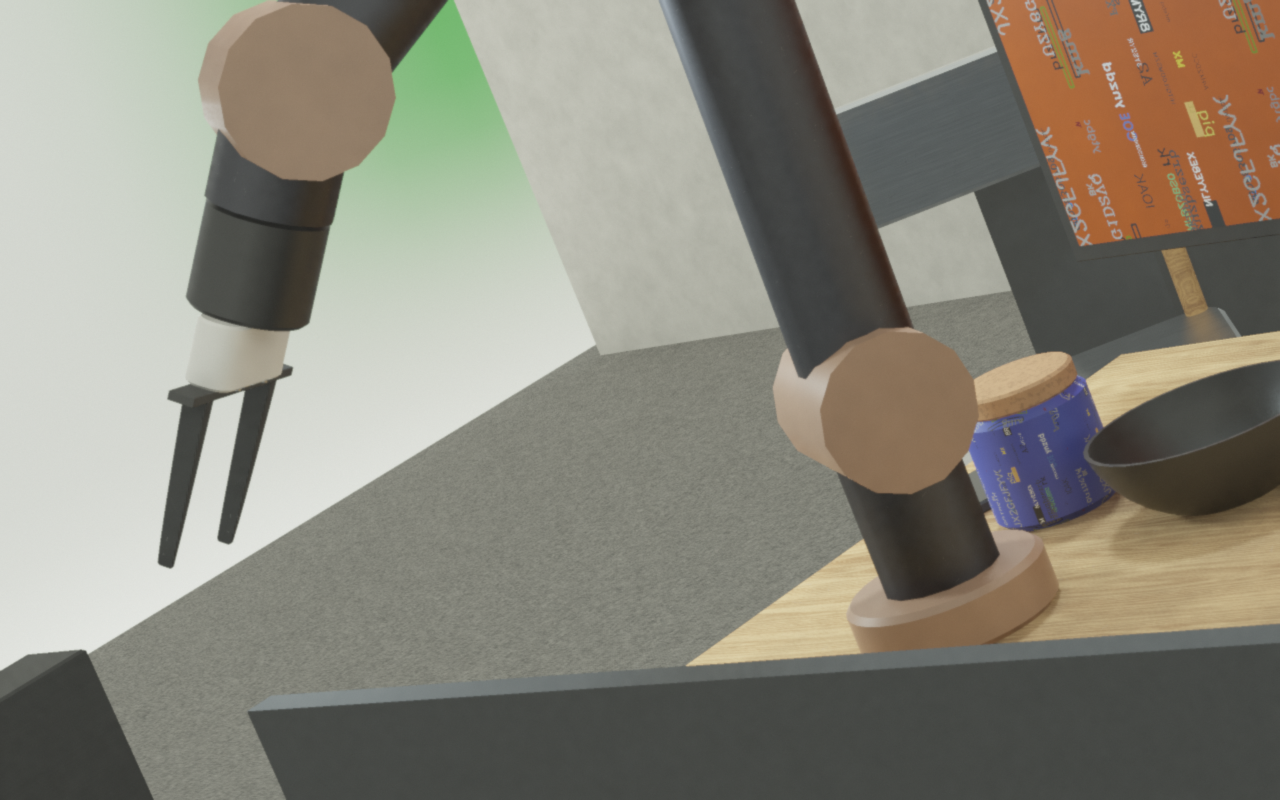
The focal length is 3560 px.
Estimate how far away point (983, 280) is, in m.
6.969
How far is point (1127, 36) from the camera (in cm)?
240.5
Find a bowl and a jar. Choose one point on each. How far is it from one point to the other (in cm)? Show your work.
Bowl: at (1190, 428), depth ≈ 228.1 cm
Jar: at (1036, 443), depth ≈ 228.1 cm
Difference in the image plane ≈ 9.9 cm
Depth difference = 228.1 - 228.1 = 0.0 cm
Distance = √(difference in the image plane² + depth difference²) = √(9.9² + 0.0²) = 9.9 cm
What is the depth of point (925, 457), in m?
2.106
